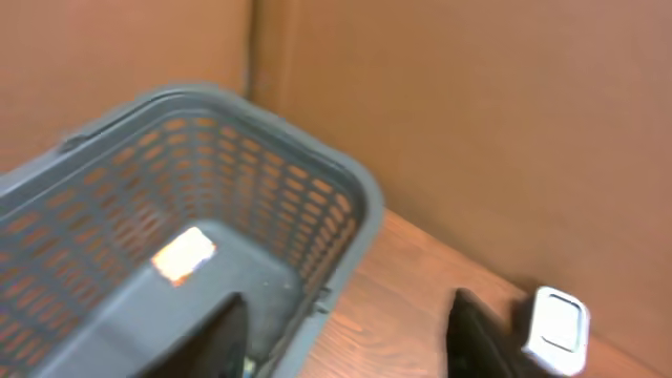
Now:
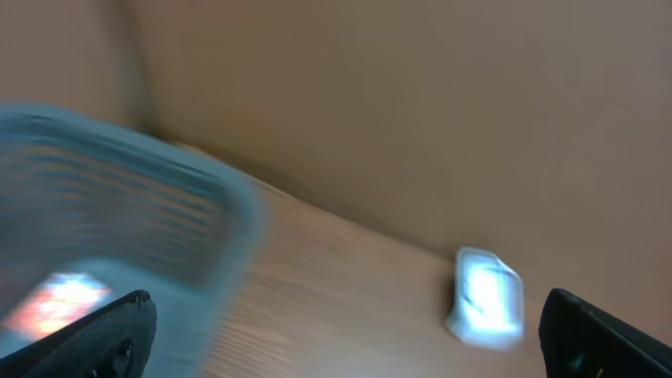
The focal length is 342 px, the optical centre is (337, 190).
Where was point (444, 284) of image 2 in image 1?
[511, 309]
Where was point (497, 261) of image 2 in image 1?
[572, 298]
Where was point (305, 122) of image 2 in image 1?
[405, 132]
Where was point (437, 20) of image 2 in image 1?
[561, 57]
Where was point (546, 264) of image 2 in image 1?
[625, 312]
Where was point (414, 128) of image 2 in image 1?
[513, 154]
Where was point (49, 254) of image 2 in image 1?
[182, 210]
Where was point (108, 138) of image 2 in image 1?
[265, 123]
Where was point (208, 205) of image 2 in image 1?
[332, 192]
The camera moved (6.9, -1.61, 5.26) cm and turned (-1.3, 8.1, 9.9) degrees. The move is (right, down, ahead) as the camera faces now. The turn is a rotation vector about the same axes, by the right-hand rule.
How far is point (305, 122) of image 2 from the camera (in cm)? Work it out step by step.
In image 1: (405, 132)
Lens distortion: small
Corrected for the turn = (405, 132) rotated by (1.3, -8.1, -9.9) degrees = (345, 118)
Parallax in x = 345 - 305 = 40 px
Pixels from centre = 345 - 337 = 8 px
Depth = (focal length · move right - pixels from centre · move ahead) / parallax = (342 · 6.9 - 8 · 5.26) / 40 = (2359.8 - 42.08) / 40 = 2317.72 / 40 = 57.9 cm
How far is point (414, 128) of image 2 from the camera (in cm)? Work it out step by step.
In image 1: (513, 154)
Lens distortion: small
Corrected for the turn = (513, 154) rotated by (1.3, -8.1, -9.9) degrees = (448, 124)
Parallax in x = 448 - 414 = 34 px
Pixels from centre = 448 - 337 = 111 px
Depth = (focal length · move right - pixels from centre · move ahead) / parallax = (342 · 6.9 - 111 · 5.26) / 34 = (2359.8 - 583.86) / 34 = 1775.94 / 34 = 52.2 cm
